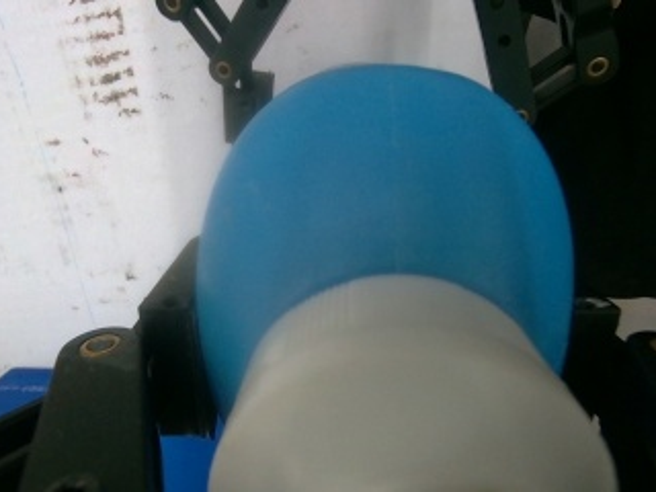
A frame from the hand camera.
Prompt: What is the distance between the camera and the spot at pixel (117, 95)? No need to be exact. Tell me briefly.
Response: Roughly 273 millimeters from the viewpoint.

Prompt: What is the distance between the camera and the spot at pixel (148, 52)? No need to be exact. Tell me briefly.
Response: Roughly 263 millimeters from the viewpoint.

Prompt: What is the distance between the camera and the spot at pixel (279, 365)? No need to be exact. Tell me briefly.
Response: Roughly 61 millimeters from the viewpoint.

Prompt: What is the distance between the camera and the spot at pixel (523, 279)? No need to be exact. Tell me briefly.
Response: Roughly 84 millimeters from the viewpoint.

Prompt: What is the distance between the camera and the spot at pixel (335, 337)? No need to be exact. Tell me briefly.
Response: Roughly 61 millimeters from the viewpoint.

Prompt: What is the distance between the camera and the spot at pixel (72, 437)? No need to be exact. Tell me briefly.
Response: Roughly 63 millimeters from the viewpoint.

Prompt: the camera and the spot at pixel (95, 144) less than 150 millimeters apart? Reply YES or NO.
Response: NO

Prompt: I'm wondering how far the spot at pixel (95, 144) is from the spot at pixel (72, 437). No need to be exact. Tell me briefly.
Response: My estimate is 269 millimeters.

